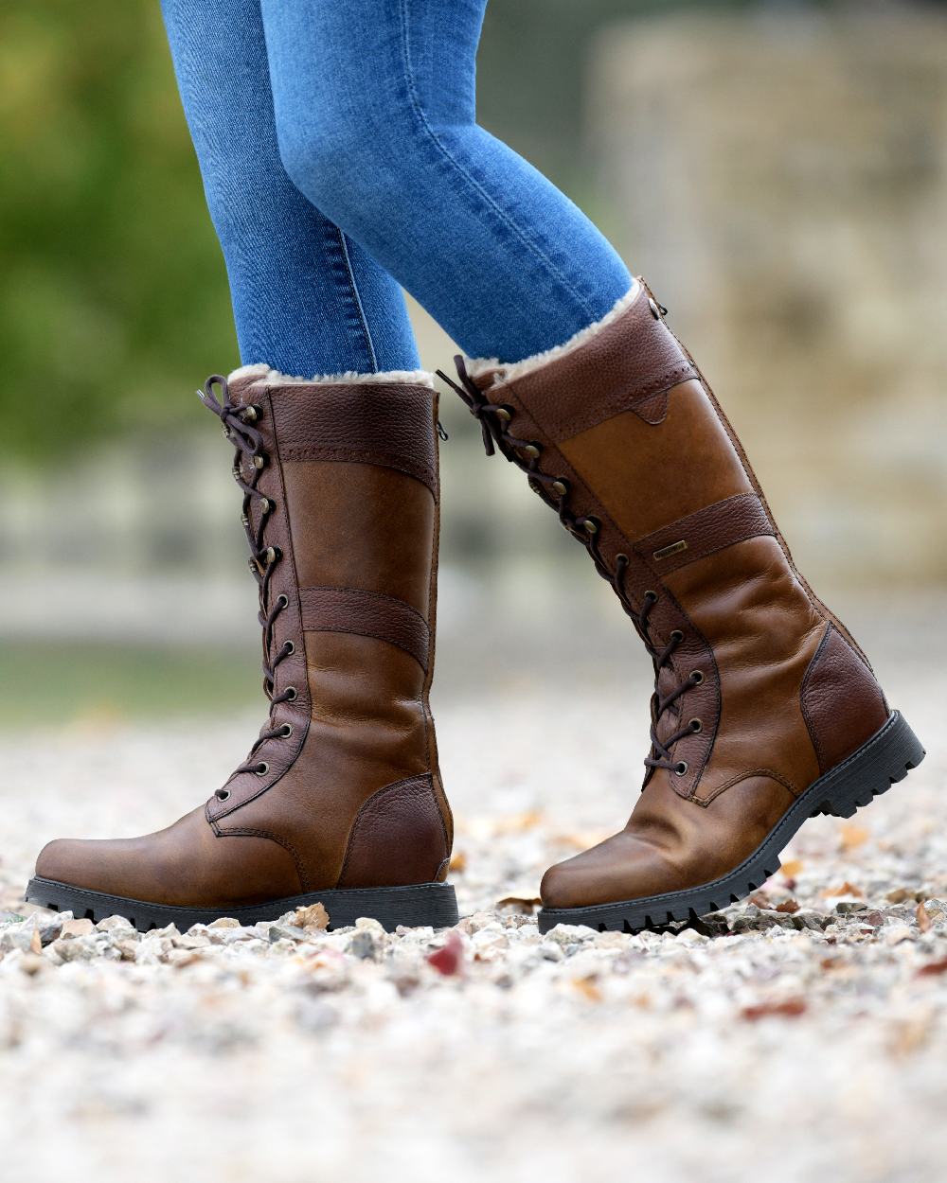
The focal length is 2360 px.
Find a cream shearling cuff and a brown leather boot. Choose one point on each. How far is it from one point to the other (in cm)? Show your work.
Cream shearling cuff: pixel (330, 379), depth ≈ 155.2 cm
Brown leather boot: pixel (697, 625), depth ≈ 151.2 cm
Offset in the image plane ≈ 28.7 cm
Depth offset = 155.2 - 151.2 = 4.0 cm
Straight-line distance = sqrt(offset in the image plane^2 + depth offset^2) = sqrt(28.7^2 + 4.0^2) = 29.0 cm
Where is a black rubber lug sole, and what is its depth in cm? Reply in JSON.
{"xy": [334, 904], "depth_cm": 155.1}
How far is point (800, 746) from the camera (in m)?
1.512
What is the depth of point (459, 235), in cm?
142.4
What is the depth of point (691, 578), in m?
1.503
